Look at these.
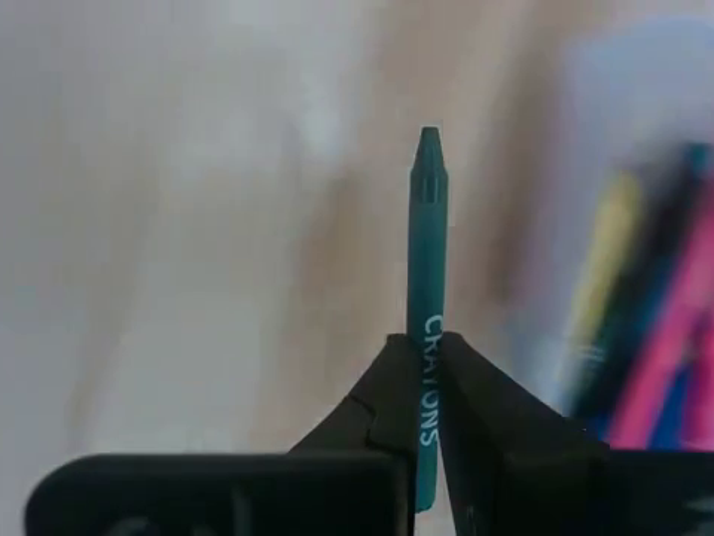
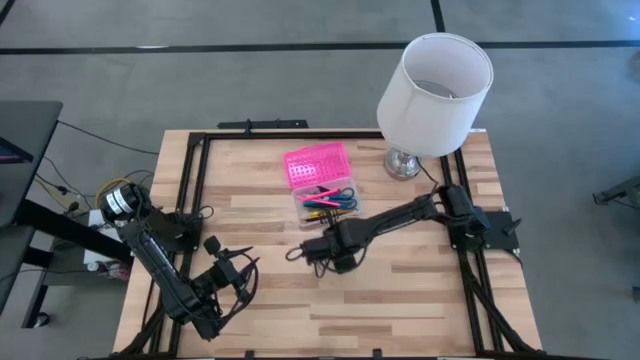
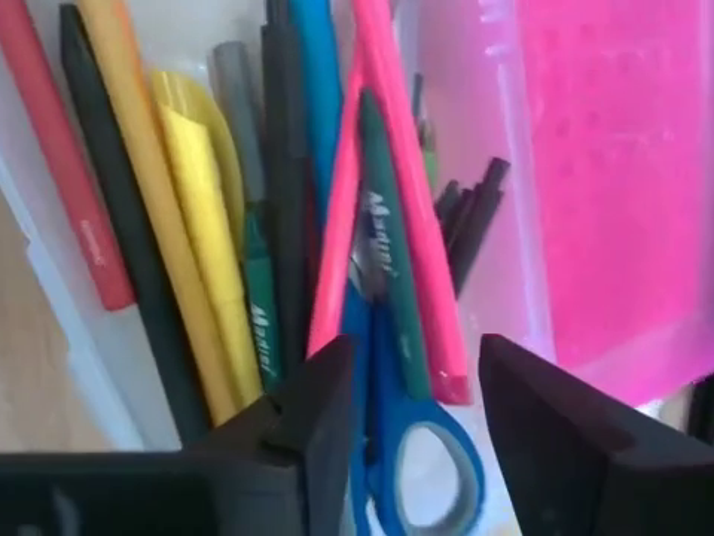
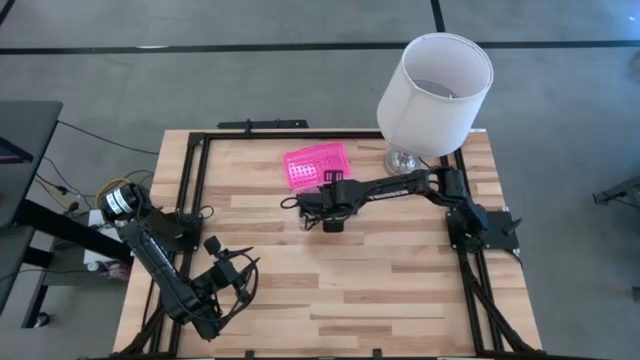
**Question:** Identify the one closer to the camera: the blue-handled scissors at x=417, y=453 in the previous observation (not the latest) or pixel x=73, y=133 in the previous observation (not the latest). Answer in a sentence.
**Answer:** Depth-wise, of the blue-handled scissors at x=417, y=453 in the previous observation (not the latest) and pixel x=73, y=133 in the previous observation (not the latest), the nearer is pixel x=73, y=133 in the previous observation (not the latest).

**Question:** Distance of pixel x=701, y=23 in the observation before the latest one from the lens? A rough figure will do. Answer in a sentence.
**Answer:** Measured from the camera, pixel x=701, y=23 in the observation before the latest one is 21 centimetres away.

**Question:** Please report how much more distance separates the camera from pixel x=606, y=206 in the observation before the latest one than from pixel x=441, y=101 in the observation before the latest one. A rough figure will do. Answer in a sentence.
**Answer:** Measured from the camera, pixel x=606, y=206 in the observation before the latest one sits behind pixel x=441, y=101 in the observation before the latest one by 6 centimetres.

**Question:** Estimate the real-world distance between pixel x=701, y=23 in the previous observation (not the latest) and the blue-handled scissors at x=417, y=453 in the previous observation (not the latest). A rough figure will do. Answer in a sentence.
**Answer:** Pixel x=701, y=23 in the previous observation (not the latest) and the blue-handled scissors at x=417, y=453 in the previous observation (not the latest) are 22 centimetres apart.

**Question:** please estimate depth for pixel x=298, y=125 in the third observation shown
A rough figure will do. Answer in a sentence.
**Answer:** Pixel x=298, y=125 in the third observation shown sits 13 centimetres from the camera.

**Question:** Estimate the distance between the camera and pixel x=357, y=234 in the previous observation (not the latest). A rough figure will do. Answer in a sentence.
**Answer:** The depth at pixel x=357, y=234 in the previous observation (not the latest) is 14 centimetres.

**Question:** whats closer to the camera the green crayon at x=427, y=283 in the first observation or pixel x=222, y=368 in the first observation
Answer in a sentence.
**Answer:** In the depth comparison of the green crayon at x=427, y=283 in the first observation and pixel x=222, y=368 in the first observation, the closer one is the green crayon at x=427, y=283 in the first observation.

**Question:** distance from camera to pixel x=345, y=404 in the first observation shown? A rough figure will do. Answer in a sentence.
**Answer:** Pixel x=345, y=404 in the first observation shown sits 7 centimetres from the camera.

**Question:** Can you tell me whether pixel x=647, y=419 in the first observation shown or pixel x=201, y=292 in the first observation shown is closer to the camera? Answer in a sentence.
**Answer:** Comparing pixel x=647, y=419 in the first observation shown with pixel x=201, y=292 in the first observation shown, the nearer to the camera is pixel x=201, y=292 in the first observation shown.

